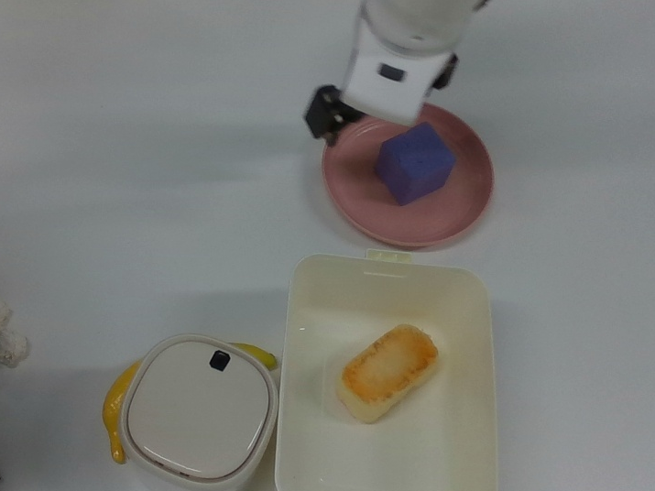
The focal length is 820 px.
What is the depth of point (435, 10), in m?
0.600
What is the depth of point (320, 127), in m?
0.802
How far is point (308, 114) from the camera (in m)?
0.816
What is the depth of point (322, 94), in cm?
77.5
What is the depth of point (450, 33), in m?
0.639
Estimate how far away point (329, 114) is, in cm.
78.0
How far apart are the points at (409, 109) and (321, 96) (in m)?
0.127
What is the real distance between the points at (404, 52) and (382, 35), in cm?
2.3
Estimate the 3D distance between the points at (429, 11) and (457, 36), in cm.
5.8
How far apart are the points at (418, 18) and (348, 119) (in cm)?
19.9
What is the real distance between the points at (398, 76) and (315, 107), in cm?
13.8
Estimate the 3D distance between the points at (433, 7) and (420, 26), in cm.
2.9
